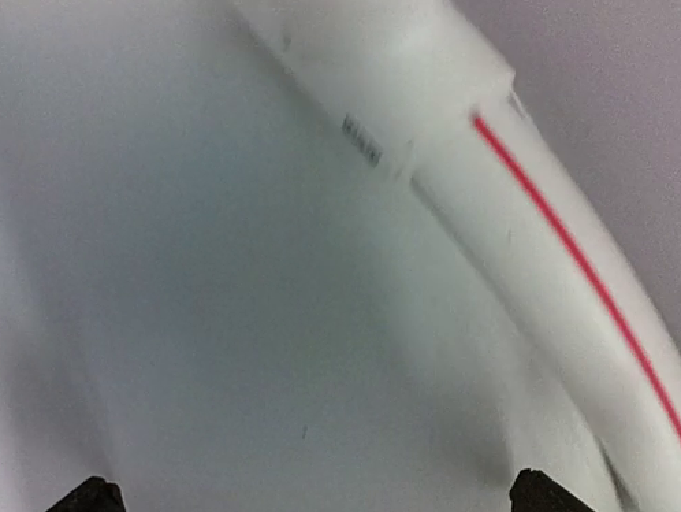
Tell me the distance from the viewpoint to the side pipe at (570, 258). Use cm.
Maybe 9.6 centimeters.
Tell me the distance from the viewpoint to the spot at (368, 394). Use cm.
Maybe 10.5 centimeters.
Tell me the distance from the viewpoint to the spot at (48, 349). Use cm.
Maybe 10.2 centimeters.
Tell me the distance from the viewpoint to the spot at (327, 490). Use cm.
Maybe 10.3 centimeters.
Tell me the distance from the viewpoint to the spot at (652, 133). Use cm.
Maybe 11.1 centimeters.
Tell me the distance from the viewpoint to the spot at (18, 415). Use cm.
Maybe 10.0 centimeters.
